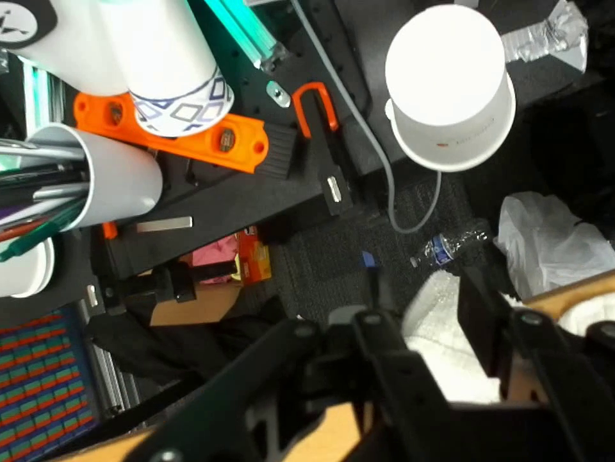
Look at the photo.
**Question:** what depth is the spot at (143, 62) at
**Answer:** 0.336 m

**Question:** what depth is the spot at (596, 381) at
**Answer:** 0.090 m

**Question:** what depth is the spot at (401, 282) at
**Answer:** 1.197 m

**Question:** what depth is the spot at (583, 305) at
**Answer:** 0.273 m

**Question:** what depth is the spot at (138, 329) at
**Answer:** 1.319 m

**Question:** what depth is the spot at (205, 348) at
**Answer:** 1.249 m

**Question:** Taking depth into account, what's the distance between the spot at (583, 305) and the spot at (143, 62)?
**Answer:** 0.329 m

